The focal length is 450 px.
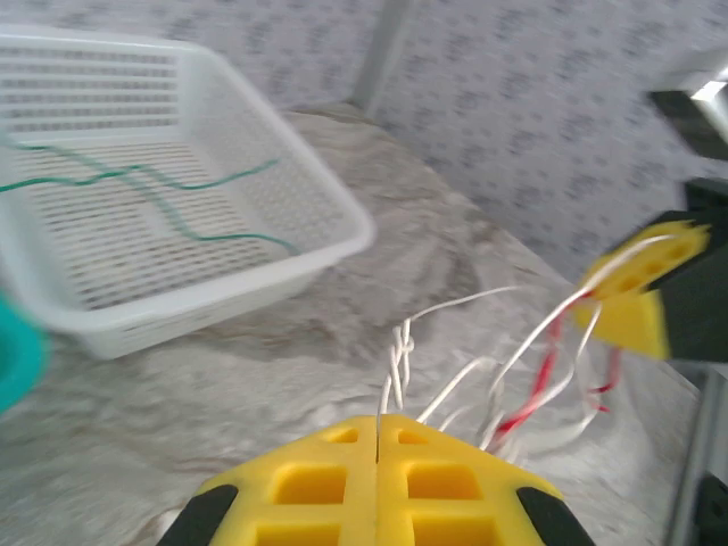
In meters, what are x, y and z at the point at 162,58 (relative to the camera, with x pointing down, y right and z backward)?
(-0.240, -0.231, -0.493)

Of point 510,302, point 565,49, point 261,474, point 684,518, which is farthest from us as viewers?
point 565,49

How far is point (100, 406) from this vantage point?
1.032ft

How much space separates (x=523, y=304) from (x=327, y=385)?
12.14 inches

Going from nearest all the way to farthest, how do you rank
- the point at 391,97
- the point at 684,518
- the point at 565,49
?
1. the point at 684,518
2. the point at 565,49
3. the point at 391,97

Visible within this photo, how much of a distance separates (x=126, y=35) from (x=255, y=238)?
0.25 metres

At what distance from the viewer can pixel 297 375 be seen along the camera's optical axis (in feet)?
1.28

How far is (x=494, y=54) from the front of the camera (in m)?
0.68

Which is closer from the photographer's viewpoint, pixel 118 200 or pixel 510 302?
pixel 118 200

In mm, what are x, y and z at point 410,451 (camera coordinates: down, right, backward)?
(30, 7, -74)

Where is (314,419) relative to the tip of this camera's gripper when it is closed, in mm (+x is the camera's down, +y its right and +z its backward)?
(85, -47, -274)

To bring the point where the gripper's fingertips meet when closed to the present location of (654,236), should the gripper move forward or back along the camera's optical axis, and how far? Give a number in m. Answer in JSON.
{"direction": "forward", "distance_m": 0.116}

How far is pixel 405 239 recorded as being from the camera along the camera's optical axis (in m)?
0.58

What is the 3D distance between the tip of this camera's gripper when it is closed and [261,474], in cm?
3.2

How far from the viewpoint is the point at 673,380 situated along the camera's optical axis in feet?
1.93

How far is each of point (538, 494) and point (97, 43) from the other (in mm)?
553

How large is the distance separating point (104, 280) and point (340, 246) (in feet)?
0.67

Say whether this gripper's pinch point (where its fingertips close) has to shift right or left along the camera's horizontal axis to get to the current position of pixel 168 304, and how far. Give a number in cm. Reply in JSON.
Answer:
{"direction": "left", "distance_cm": 12.3}

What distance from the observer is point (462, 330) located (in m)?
0.50

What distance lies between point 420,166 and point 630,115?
12.06 inches

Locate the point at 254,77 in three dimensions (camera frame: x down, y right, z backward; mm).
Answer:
(-287, -169, -652)

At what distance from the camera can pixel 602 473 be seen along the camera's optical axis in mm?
436

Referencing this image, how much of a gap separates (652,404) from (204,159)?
61.5 cm

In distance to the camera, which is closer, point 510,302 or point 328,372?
point 328,372

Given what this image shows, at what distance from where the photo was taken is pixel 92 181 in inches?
17.52

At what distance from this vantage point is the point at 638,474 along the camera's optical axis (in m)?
0.45

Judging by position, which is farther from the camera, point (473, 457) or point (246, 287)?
point (246, 287)
